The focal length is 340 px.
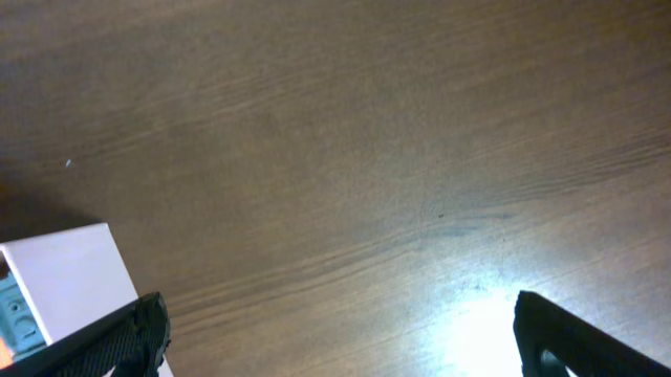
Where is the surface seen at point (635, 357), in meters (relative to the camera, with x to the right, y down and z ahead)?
(0.055, 0.031, 0.061)

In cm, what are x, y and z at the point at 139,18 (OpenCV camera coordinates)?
(-16.9, -14.9, 29.6)

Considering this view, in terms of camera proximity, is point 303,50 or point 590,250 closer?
point 303,50

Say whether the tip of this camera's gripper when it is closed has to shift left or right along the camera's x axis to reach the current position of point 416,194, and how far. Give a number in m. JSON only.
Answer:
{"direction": "right", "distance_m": 0.080}

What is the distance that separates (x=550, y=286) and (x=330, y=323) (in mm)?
223

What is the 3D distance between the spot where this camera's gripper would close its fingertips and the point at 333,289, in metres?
0.228

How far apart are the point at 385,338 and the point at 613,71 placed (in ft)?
1.156

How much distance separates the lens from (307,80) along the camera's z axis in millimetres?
311

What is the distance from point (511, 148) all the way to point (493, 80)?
0.069m

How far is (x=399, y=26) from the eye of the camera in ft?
1.048

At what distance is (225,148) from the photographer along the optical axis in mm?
304

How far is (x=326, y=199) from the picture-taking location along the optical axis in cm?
31.3

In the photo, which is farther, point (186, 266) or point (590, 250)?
point (590, 250)

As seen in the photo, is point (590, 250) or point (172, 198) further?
point (590, 250)

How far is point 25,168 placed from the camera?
11.32 inches

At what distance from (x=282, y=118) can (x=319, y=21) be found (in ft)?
0.317

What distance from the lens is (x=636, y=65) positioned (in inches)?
13.57

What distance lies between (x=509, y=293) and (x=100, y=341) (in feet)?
1.155

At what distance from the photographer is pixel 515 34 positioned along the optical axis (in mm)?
331

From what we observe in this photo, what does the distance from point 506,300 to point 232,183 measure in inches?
11.27

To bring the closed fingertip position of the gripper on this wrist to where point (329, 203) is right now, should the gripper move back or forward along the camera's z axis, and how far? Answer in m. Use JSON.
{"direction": "forward", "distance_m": 0.219}

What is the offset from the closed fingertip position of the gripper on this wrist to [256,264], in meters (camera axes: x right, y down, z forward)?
(-0.069, 0.035, 0.212)

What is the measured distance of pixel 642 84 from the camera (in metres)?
0.345

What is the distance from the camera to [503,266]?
0.331 metres

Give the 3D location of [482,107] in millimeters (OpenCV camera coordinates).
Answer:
(146, -77, 328)
